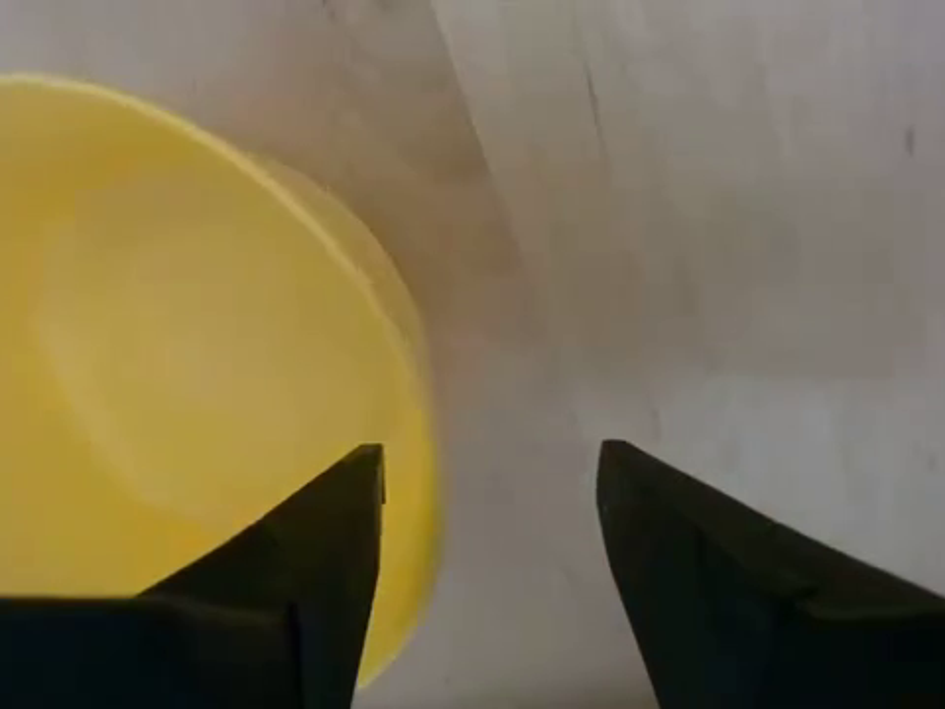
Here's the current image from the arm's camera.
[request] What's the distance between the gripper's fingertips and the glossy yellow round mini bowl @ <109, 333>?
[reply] 9.6 centimetres
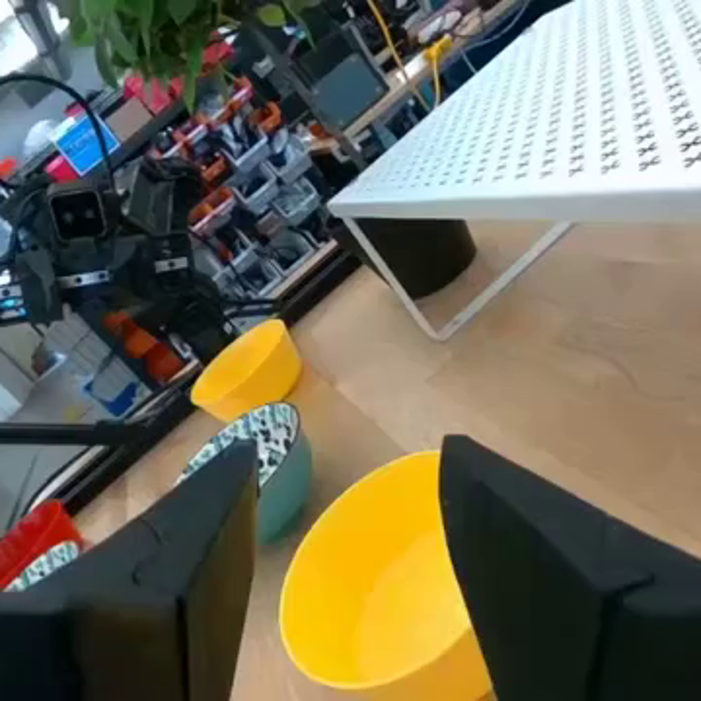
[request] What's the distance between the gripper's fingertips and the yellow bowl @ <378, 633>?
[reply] 22.5 centimetres
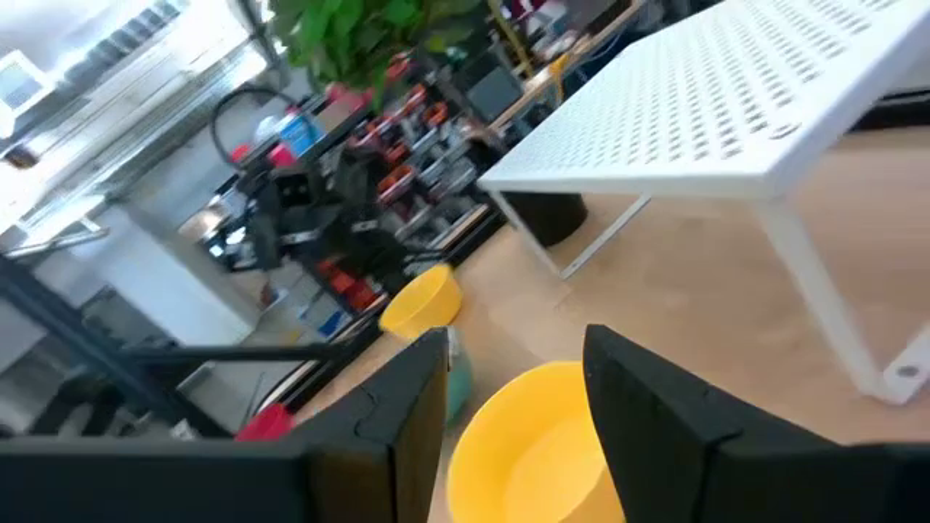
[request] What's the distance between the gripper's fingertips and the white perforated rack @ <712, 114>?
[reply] 18.2 centimetres
